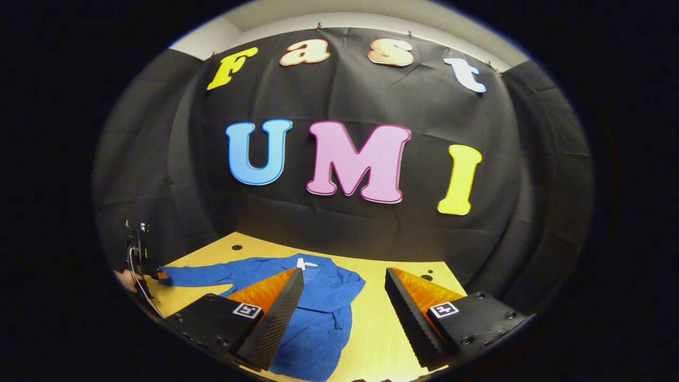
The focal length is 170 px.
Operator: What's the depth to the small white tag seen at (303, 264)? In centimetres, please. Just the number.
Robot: 62.7
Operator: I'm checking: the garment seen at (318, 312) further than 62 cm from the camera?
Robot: No
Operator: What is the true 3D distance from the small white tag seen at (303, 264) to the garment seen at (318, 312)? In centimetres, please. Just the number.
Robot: 28.9
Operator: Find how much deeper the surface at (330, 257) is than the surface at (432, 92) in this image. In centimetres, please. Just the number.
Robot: 24.5
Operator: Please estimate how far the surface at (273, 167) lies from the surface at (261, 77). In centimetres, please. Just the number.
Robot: 50.4
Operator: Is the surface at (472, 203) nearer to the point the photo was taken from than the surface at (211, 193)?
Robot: Yes
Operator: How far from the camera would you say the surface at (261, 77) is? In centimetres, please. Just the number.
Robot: 51.8
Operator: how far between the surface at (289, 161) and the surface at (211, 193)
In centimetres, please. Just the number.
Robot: 51.8
